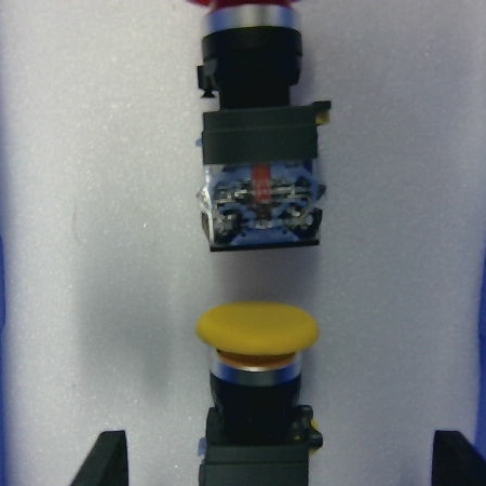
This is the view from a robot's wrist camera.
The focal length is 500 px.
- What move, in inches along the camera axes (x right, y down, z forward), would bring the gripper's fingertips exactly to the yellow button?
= (-0.5, -1.5, -0.3)
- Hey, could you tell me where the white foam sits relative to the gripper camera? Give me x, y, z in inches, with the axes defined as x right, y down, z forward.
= (-1.8, 0.2, 6.9)
